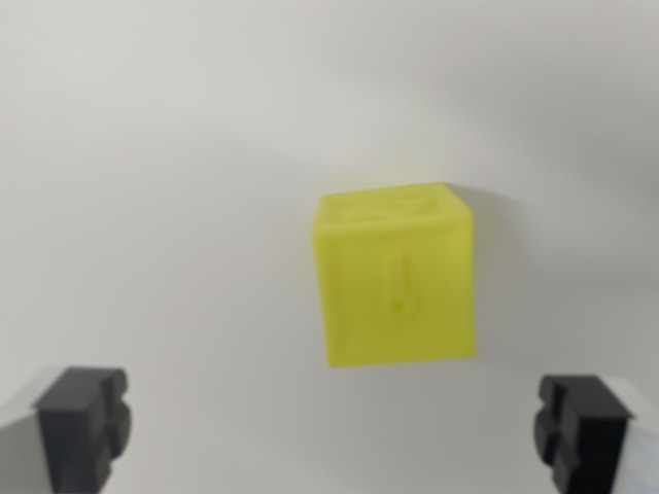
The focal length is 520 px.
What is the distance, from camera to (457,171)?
0.221 metres

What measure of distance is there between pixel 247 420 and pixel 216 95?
152 mm

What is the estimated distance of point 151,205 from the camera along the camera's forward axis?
226 millimetres

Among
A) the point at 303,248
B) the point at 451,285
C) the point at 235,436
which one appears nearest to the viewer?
the point at 451,285

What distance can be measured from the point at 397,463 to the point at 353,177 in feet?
0.471

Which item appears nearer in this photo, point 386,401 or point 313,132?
point 313,132

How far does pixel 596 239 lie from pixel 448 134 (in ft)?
0.264

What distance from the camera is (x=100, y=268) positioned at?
0.768ft

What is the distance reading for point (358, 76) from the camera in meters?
0.211

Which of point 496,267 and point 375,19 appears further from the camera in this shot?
point 496,267

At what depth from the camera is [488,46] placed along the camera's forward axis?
207mm

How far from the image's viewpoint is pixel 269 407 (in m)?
0.252

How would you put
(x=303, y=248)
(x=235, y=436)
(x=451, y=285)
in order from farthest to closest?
(x=235, y=436)
(x=303, y=248)
(x=451, y=285)

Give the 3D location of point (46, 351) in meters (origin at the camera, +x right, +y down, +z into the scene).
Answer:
(-0.135, 0.048, 0.245)

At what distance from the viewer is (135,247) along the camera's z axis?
0.759 ft

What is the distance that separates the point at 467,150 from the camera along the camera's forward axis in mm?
219

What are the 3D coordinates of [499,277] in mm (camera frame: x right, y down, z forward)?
(73, 13, 233)

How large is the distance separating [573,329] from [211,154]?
0.587ft

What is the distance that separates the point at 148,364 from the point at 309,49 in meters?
0.159

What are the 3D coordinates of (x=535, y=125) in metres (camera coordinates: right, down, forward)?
(0.082, -0.051, 0.215)

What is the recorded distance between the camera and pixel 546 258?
9.09 inches

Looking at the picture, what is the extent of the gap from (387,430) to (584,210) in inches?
5.36

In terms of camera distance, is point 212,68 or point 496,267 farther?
point 496,267
